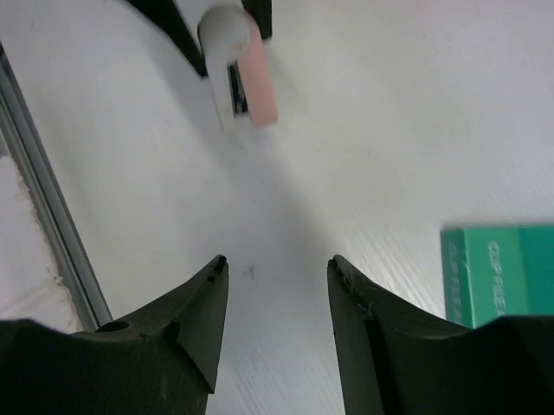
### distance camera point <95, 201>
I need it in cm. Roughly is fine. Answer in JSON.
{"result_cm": 28}

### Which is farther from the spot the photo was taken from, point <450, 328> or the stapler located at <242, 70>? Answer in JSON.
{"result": "stapler located at <242, 70>"}

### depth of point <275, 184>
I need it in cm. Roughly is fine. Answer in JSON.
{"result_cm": 26}

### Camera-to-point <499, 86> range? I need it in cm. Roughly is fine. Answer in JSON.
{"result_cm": 25}

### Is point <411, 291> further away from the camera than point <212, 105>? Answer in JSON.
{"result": false}

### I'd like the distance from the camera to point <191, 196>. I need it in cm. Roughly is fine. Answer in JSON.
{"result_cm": 27}

